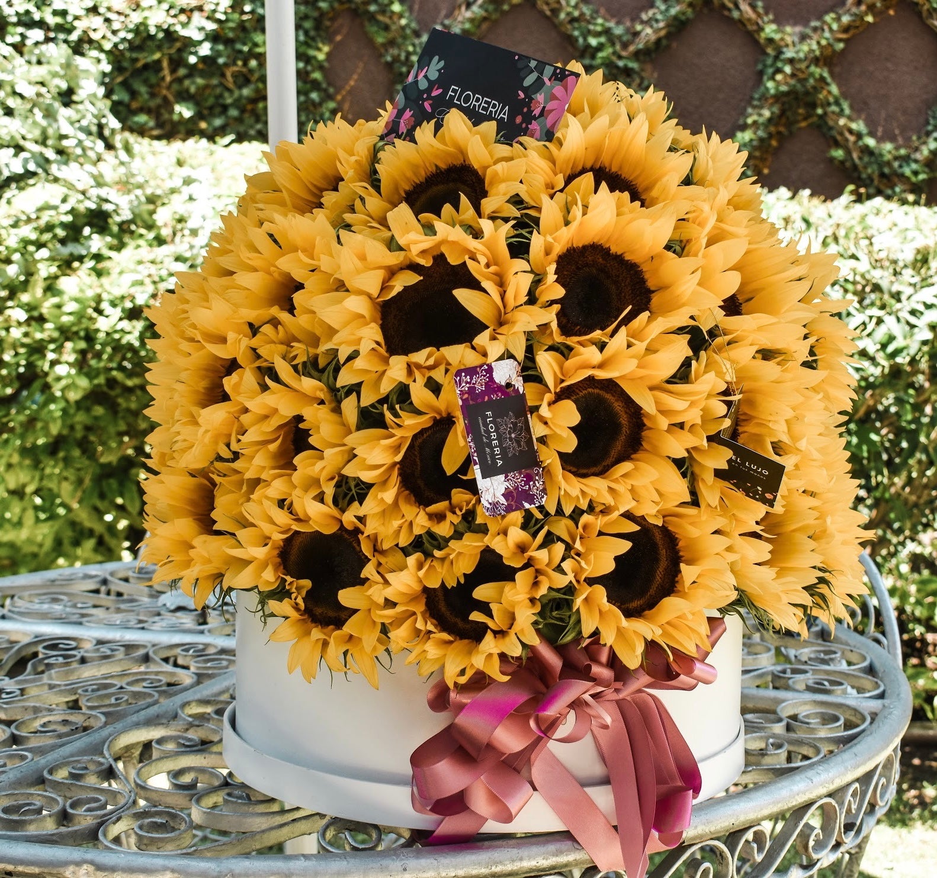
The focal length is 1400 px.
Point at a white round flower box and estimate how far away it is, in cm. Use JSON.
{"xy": [396, 718], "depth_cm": 104.9}
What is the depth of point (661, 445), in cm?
99.4
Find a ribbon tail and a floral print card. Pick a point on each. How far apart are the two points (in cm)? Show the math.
Ribbon tail: at (670, 771), depth ≈ 104.4 cm
Floral print card: at (481, 89), depth ≈ 109.8 cm
Difference in the image plane ≈ 54.2 cm
Depth difference = 109.8 − 104.4 = 5.4 cm
Straight-line distance = √(difference in the image plane² + depth difference²) = √(54.2² + 5.4²) = 54.5 cm
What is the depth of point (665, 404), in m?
0.989
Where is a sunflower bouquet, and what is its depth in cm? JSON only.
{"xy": [600, 382], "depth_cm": 99.6}
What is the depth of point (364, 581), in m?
1.027
